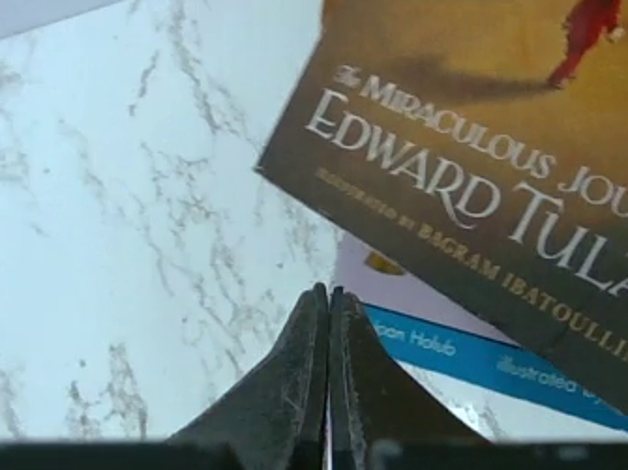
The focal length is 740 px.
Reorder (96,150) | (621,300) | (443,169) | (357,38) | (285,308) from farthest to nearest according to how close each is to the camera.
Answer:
(96,150)
(285,308)
(357,38)
(443,169)
(621,300)

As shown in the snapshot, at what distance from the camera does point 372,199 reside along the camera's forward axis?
6.48 inches

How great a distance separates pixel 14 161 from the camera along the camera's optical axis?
0.513 metres

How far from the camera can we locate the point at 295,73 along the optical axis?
15.96 inches

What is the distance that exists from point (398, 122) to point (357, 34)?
0.027 meters

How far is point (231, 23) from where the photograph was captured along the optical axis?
1.410ft

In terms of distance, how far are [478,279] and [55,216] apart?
1.312ft

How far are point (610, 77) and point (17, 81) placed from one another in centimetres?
47.0

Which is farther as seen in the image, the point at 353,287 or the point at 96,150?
the point at 96,150

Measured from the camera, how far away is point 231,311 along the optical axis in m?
0.414

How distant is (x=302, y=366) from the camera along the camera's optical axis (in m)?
0.104

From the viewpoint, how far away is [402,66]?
167 millimetres

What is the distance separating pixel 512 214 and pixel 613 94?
0.098 feet

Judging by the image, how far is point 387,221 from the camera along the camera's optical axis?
161 millimetres

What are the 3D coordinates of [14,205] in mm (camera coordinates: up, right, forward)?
(21, -206, 510)

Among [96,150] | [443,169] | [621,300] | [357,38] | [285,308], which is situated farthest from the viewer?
[96,150]

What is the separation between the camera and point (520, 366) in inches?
6.50

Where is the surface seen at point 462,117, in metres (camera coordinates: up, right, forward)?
(0.025, 0.032, 0.155)

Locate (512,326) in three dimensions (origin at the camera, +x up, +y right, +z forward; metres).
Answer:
(-0.018, 0.038, 0.140)

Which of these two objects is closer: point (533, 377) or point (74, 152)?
point (533, 377)

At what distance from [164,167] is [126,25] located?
103 millimetres

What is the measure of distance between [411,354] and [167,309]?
280mm
